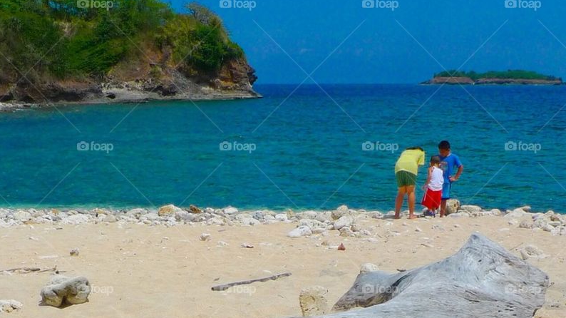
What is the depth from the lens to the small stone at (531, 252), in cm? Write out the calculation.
Edge pixels: (520, 254), (546, 255)
Real span parallel to the image plane ≈ 35.0 cm
Span in pixels = √((546 − 520)² + (255 − 254)²) = 26 px
Focal length ≈ 690 px
Depth = focal length × real span / span in pixels = 690 × 35.0 / 26 = 928.8 cm
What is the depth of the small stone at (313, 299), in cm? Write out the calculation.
Edge pixels: (298, 301), (328, 301)
Real span parallel to the image plane ≈ 28.8 cm
Span in pixels = 328 − 298 = 30 px
Depth = focal length × real span / span in pixels = 690 × 28.8 / 30 = 662.4 cm
